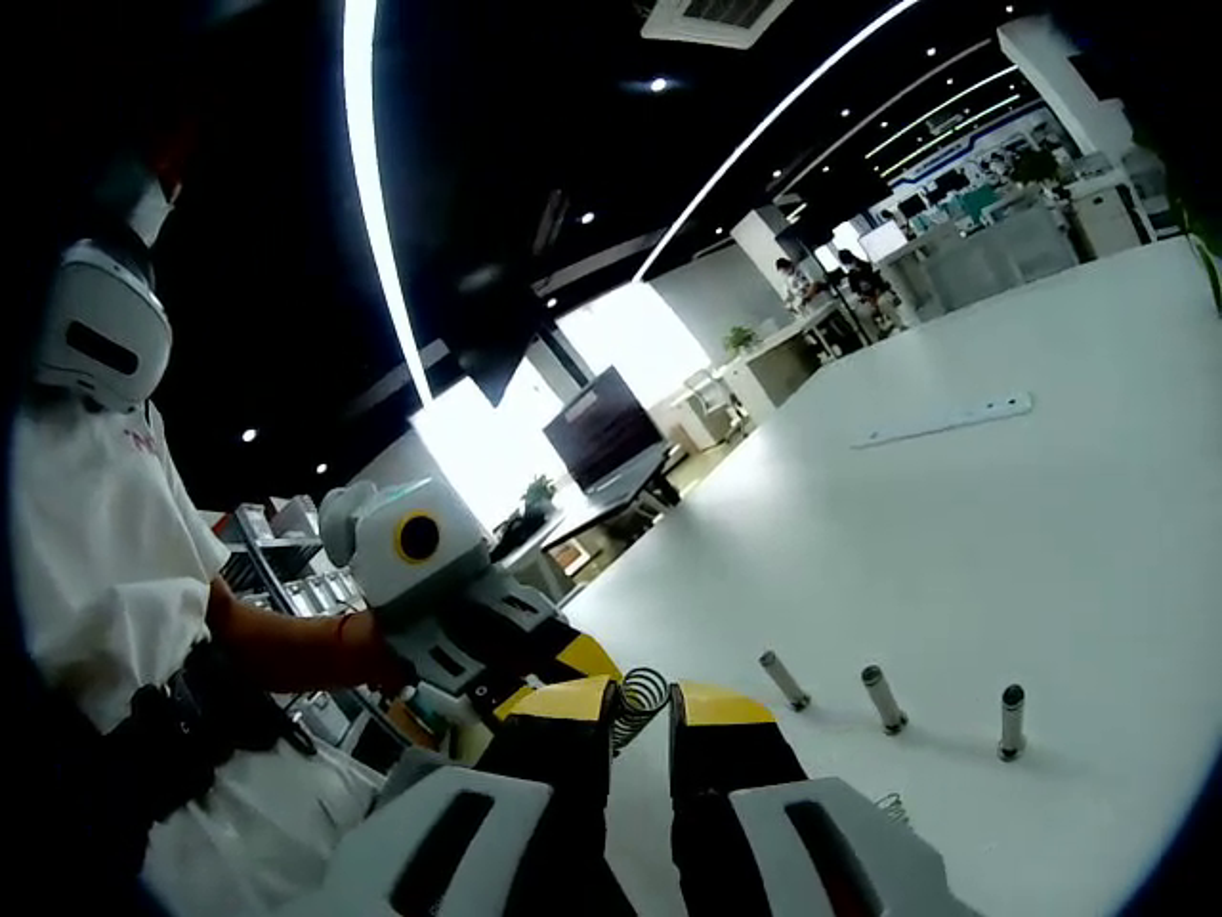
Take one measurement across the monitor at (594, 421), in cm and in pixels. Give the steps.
Physical size ≈ 21.1 cm
Endpoints: (578, 395), (621, 463)
Size in pixels = sqrt((621 - 578)^2 + (463 - 395)^2) = 80 px
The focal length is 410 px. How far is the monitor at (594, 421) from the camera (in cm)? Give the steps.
Depth = focal length * physical size / size in pixels = 410 * 21.1 / 80 = 108.1 cm
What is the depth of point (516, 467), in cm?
422.5
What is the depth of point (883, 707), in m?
0.17
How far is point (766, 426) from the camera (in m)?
0.98
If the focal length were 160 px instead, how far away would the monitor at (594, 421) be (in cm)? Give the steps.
Depth = focal length * physical size / size in pixels = 160 * 21.1 / 80 = 42.2 cm
